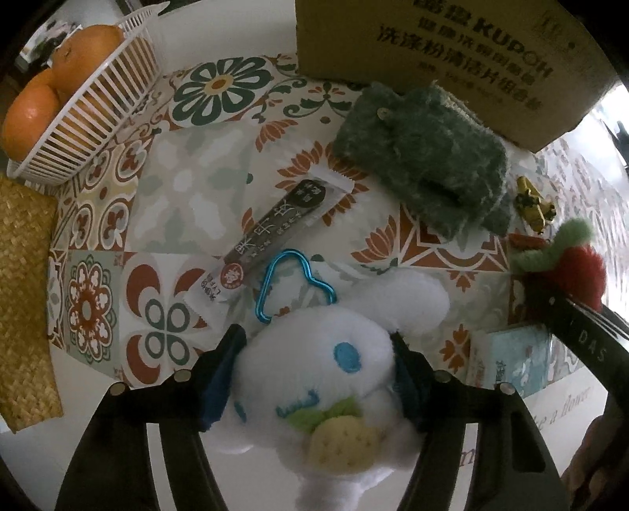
What's the z-distance of the spot at pixel x=492, y=221 from the camera? Reply in plain English.
11.8 centimeters.
What's the depth to the spot at pixel x=503, y=151? Reply in plain English.
Depth: 10.2 centimeters.
Tell me how far into the scene the spot at pixel x=431, y=217 sits, measured from the camera. Reply in plain English.
Roughly 11.8 centimeters.
If you measured straight from the spot at pixel x=186, y=137 to the spot at pixel x=431, y=217 with a ruler, what would you get? Reply in plain English.
About 17.8 centimeters, straight-line.
